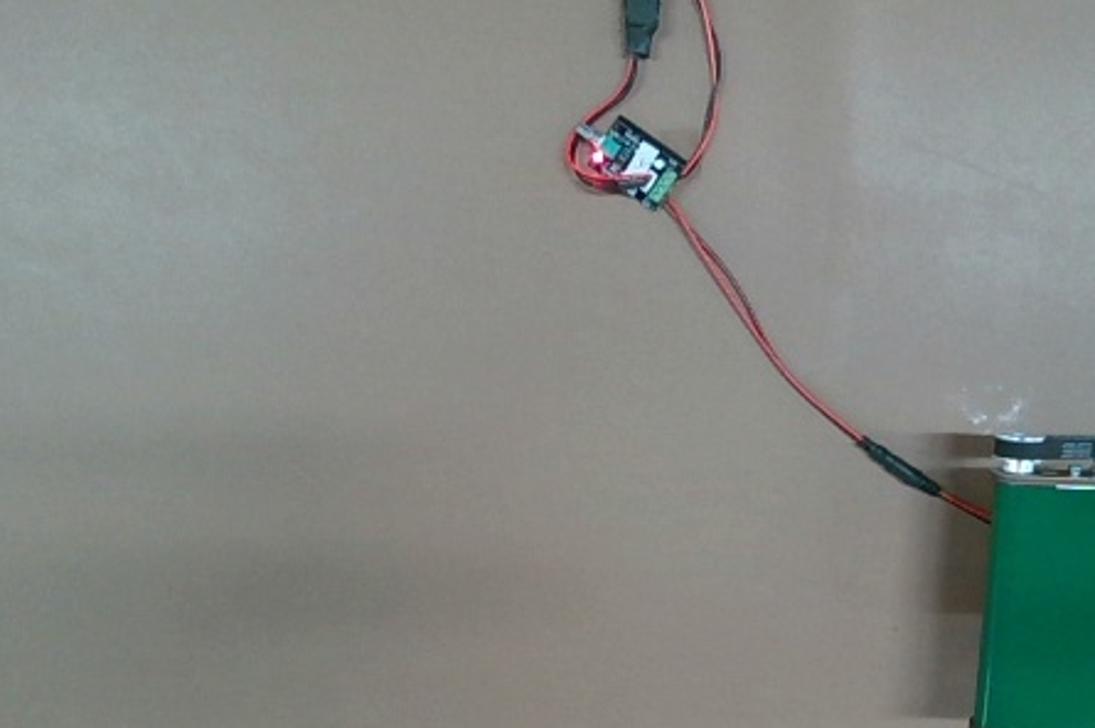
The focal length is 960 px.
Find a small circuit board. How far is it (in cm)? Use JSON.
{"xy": [626, 153], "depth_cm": 55.7}
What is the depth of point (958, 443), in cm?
60.1
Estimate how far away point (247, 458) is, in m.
0.593
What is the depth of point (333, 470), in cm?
59.5
